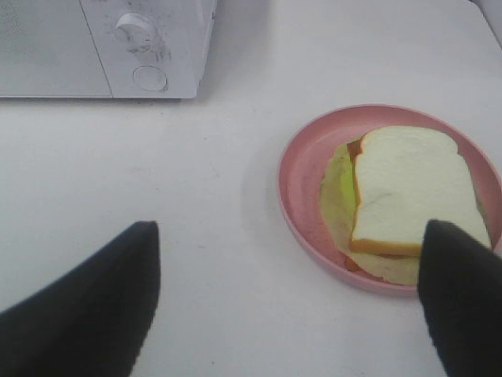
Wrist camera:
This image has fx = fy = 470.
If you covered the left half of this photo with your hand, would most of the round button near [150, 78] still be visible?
No
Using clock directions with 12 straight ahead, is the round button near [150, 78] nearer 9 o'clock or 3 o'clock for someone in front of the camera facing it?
3 o'clock
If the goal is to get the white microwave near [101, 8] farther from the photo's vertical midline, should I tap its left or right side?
Right
